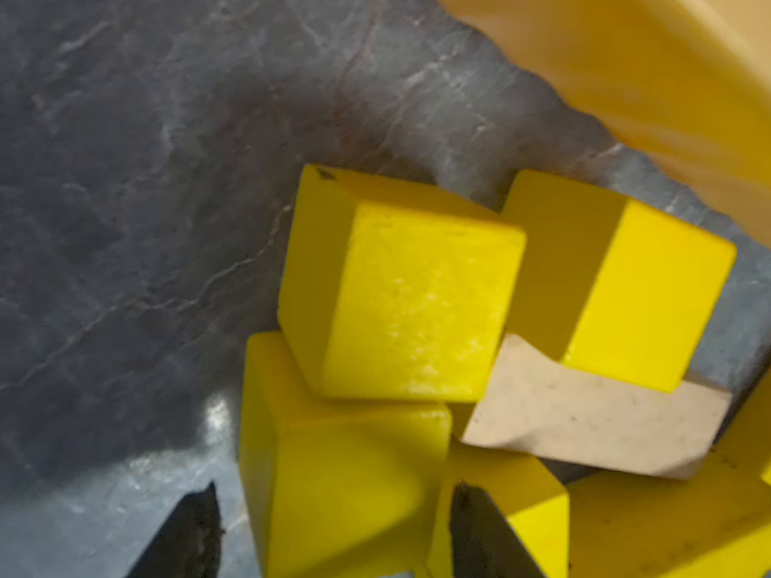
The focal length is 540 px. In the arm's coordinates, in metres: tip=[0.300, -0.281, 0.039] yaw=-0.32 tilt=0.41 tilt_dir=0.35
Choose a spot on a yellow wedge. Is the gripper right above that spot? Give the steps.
Yellow wedge: pixel (330, 518)
Spot straight below the gripper: (324, 522)
Gap right in the picture ≈ -0.002 m
Gap up in the picture ≈ 0.008 m
Picture right, in the arm's axes = (cos(yaw), sin(yaw)) = (cos(-0.32), sin(-0.32)) = (0.949, -0.315)
Picture up, in the arm's axes = (-sin(yaw), cos(yaw)) = (0.315, 0.949)
Move = gap right × picture right + gap up × picture up = -0.002 × (0.949, -0.315) + 0.008 × (0.315, 0.949) = (0.001, 0.008) m
New position = tip + move = (0.300, -0.281) + (0.001, 0.008) = (0.301, -0.273) m
Distance to move = √(0.001² + 0.008²) = 0.008 m
Lined up (within 0.02 m)? 0.008 < 0.02, so yes
